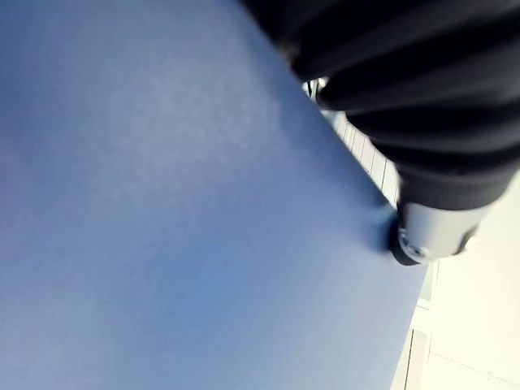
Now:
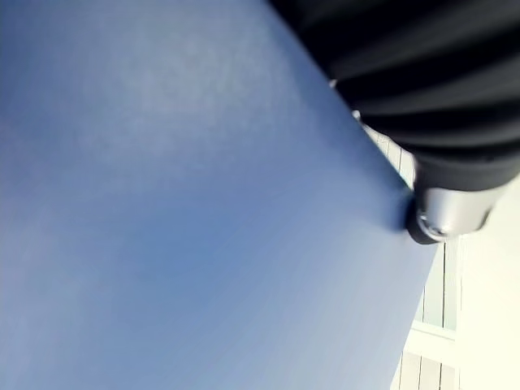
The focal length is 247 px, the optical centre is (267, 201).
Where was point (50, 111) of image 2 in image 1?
out of view
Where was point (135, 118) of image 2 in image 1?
out of view
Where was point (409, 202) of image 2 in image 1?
on the gripper
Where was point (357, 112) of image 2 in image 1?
on the gripper
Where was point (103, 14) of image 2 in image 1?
out of view
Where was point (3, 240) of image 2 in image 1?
out of view
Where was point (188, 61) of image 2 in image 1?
out of view
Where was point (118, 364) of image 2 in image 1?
out of view
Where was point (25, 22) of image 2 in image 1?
out of view
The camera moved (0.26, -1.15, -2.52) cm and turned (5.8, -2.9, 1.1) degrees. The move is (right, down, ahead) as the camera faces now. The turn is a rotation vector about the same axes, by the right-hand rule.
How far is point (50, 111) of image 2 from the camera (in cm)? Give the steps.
Match in image 1: out of view, so can't triangulate
Depth ~ 3.4 cm
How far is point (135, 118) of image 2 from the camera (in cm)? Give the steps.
Match in image 1: out of view, so can't triangulate
Depth ~ 4.0 cm
